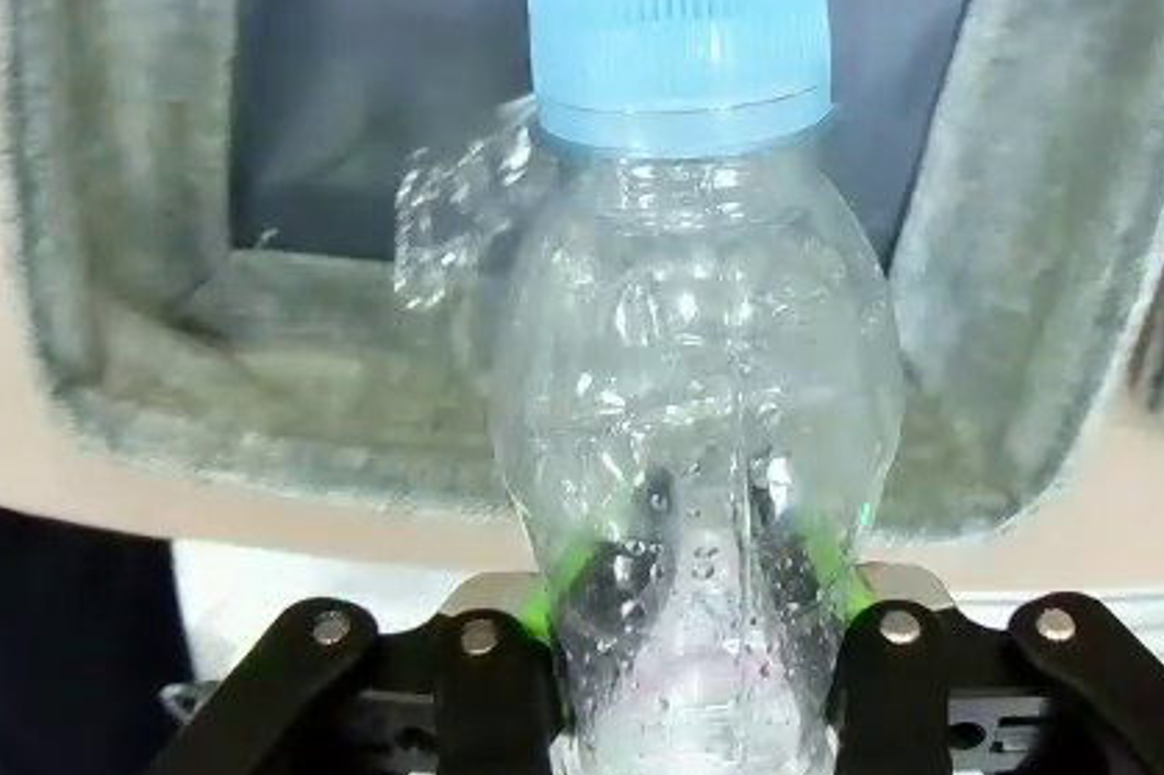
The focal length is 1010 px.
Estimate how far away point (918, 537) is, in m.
0.264
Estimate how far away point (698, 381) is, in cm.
9.9
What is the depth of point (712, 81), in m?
0.095
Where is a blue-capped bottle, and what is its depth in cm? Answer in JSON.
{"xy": [695, 376], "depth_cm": 9.9}
